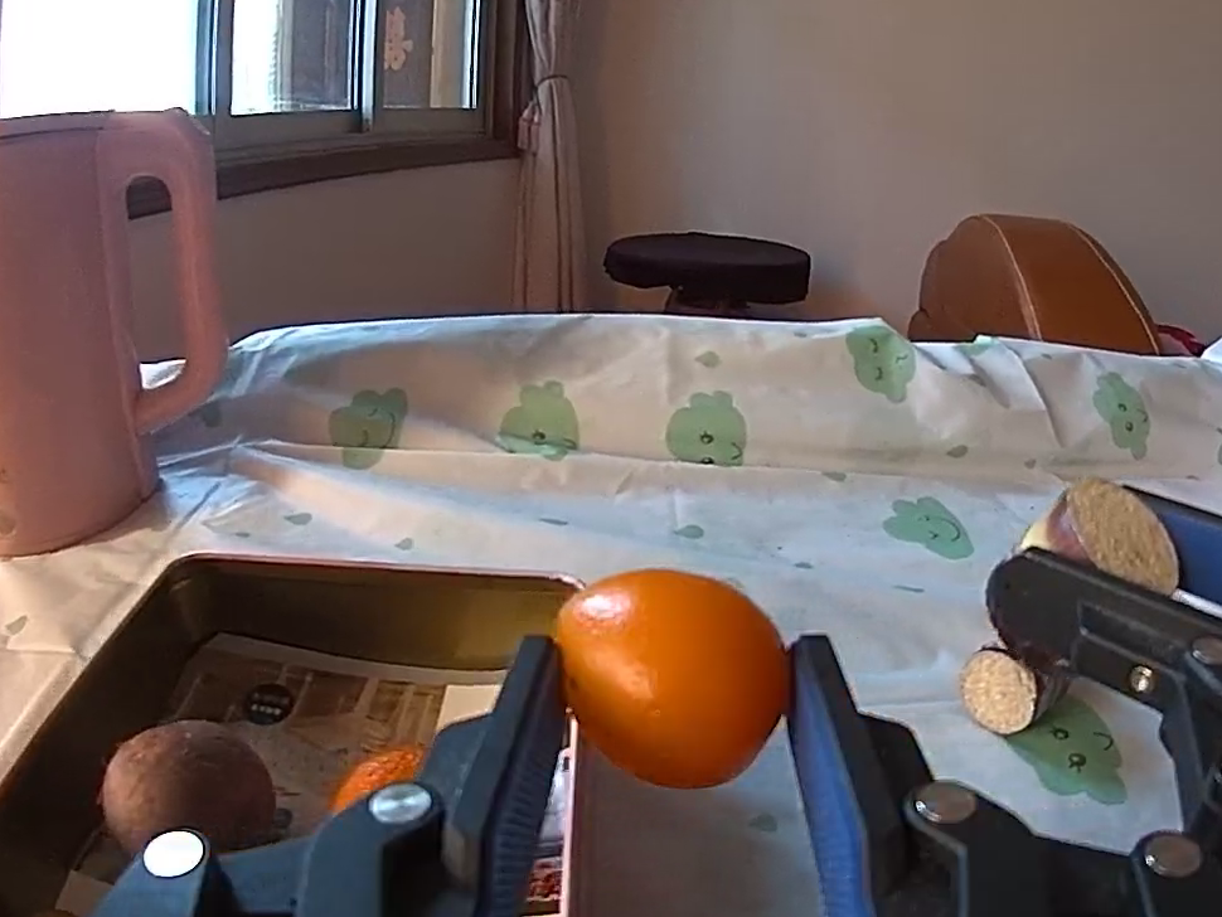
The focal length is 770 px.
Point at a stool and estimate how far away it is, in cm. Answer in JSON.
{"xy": [712, 273], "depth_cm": 205.3}
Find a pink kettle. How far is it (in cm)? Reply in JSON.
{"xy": [40, 411], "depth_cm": 28.0}
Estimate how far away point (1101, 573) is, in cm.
12.1
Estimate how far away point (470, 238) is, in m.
2.084
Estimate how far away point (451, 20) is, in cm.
195.2
